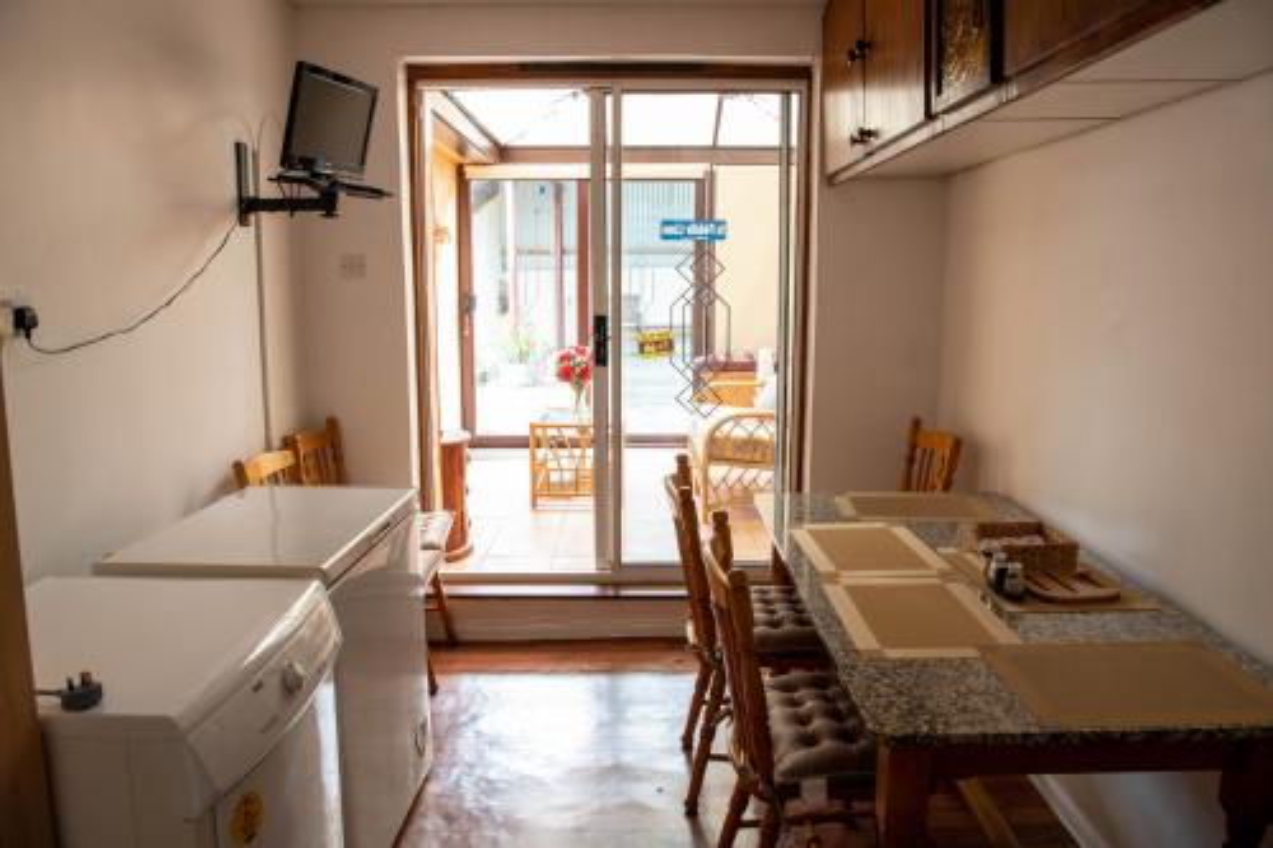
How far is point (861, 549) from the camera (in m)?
2.36
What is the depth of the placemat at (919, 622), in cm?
190.9
